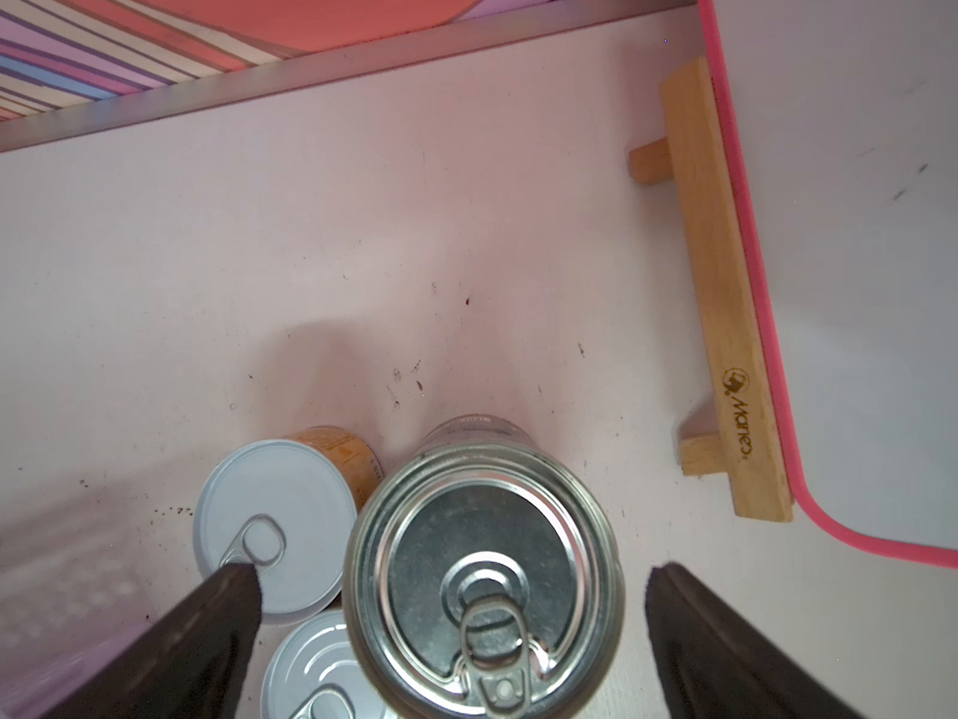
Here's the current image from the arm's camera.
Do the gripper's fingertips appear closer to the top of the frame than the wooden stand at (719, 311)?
No.
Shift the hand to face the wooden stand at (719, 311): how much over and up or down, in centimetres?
Right: 11.4 cm, then up: 2.6 cm.
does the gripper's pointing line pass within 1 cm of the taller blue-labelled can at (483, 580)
No.
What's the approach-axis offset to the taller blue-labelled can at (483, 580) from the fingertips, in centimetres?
Roughly 2.2 cm.
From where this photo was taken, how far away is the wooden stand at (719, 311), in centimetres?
Roughly 17.8 cm.
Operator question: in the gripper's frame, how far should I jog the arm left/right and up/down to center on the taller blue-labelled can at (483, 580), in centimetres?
Right: 0.7 cm, then down: 2.7 cm.
